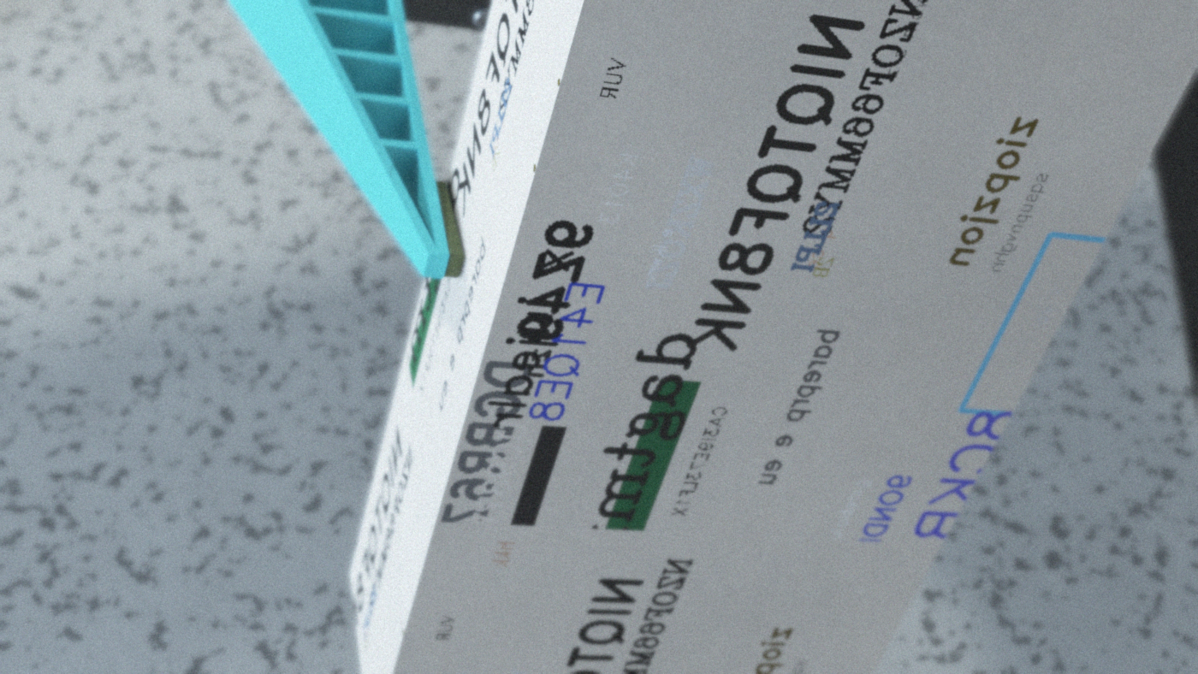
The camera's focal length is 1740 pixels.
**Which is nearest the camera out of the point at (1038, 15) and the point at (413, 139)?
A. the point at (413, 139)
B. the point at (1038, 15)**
B.

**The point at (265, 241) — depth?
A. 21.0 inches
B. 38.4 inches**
A.

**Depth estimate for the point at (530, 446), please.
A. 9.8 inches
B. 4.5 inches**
A.

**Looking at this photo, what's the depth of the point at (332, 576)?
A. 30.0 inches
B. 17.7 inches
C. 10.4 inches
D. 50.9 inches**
B.

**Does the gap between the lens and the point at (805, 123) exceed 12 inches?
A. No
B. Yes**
A.

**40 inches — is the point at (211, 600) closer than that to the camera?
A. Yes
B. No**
A.

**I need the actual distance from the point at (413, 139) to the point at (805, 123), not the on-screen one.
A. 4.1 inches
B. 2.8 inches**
B.

